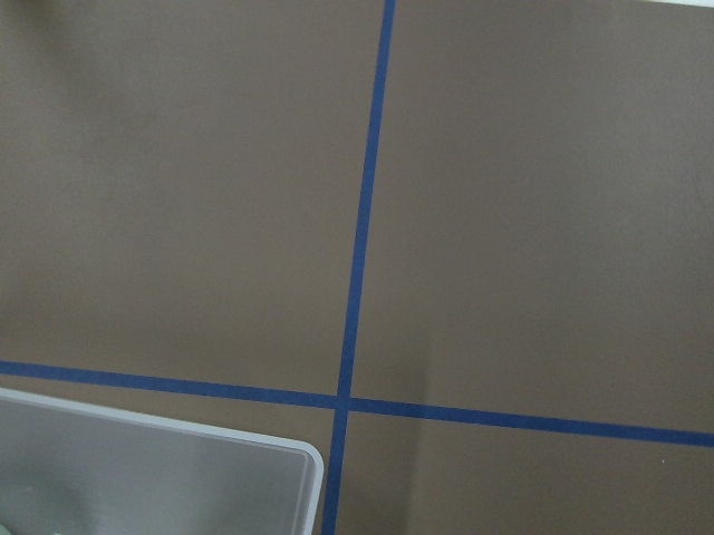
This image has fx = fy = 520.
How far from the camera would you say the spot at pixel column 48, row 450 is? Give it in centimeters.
~37.8 cm

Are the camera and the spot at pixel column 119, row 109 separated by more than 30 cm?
yes

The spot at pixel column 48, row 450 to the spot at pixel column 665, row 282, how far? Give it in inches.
~19.3 in

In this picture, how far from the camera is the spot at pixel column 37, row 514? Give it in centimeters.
~36.7 cm

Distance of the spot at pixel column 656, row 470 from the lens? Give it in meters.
~0.380 m

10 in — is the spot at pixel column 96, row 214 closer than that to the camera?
no

